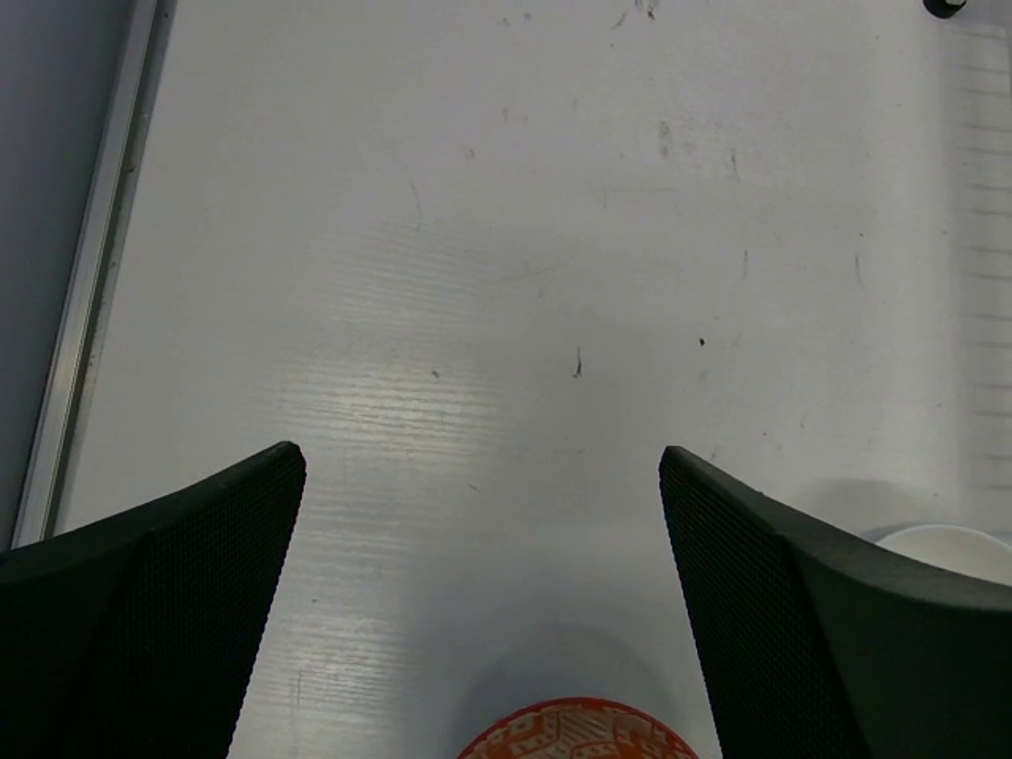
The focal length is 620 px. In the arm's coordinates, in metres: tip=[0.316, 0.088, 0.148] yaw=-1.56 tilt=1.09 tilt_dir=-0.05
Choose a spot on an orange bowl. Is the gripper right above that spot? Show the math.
Orange bowl: at (566, 728)
Spot straight below the gripper: (457, 482)
Offset right in the image ≈ 0.039 m
Offset up in the image ≈ -0.088 m
Image right, in the arm's axes = (cos(yaw), sin(yaw)) = (cos(-1.56), sin(-1.56)) = (0.011, -1.000)
Image up, in the arm's axes = (-sin(yaw), cos(yaw)) = (1.000, 0.011)
Move = offset right × image right + offset up × image up = 0.039 × (0.011, -1.000) + (-0.088) × (1.000, 0.011) = (-0.088, -0.040) m
Goal = tip + move = (0.316, 0.088) + (-0.088, -0.040) = (0.228, 0.048) m
Length of the move = √((-0.088)² + (-0.040)²) = 0.097 m
Lined up (within 0.02 m)? 0.097 ≥ 0.02, so no
